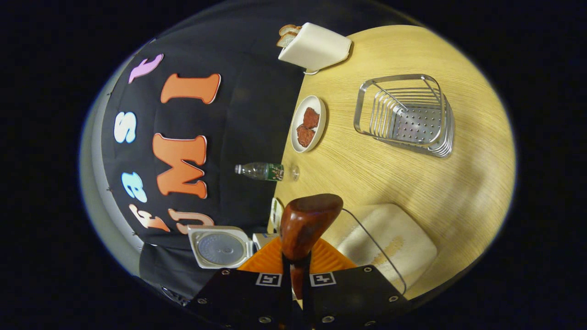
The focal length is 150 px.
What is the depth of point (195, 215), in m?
0.673
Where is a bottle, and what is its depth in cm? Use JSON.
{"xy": [259, 171], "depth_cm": 45.4}
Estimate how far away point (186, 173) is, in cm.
57.5
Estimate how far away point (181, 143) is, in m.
0.513
